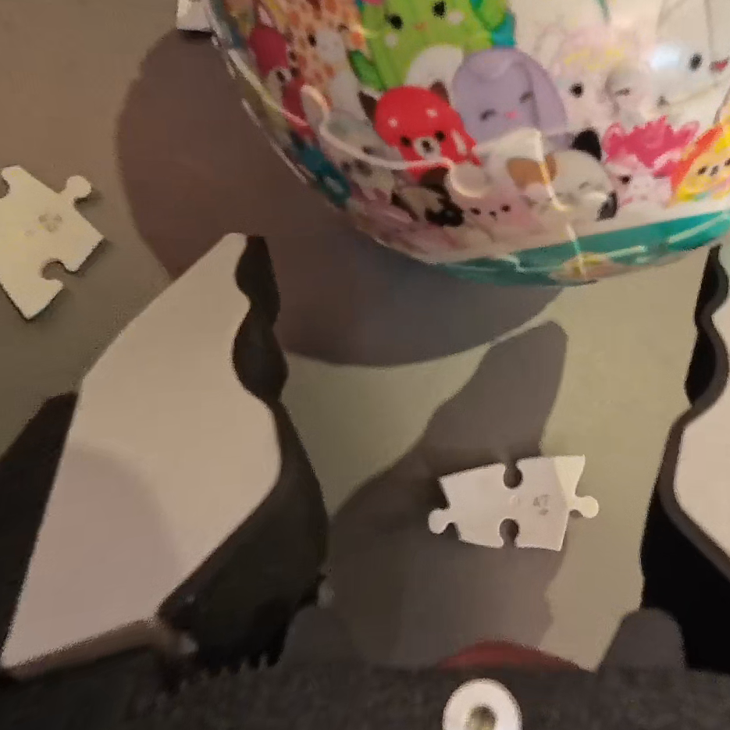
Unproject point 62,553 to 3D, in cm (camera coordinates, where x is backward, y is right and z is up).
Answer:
(-7.5, -2.9, -1.8)

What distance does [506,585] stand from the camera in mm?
167

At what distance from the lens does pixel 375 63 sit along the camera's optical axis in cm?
7.9

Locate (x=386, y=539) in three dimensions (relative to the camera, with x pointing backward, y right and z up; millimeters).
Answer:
(-168, 8, -43)

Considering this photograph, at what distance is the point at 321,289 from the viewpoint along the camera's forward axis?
0.175 m

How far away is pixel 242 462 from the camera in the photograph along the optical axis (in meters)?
0.081

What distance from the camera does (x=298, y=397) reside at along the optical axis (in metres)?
0.172

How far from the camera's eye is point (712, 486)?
6.9cm

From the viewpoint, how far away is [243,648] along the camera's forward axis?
0.252 feet

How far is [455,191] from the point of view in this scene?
8.8 centimetres

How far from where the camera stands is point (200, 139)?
0.179 m

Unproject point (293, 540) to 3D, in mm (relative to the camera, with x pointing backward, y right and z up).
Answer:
(-76, -7, -19)
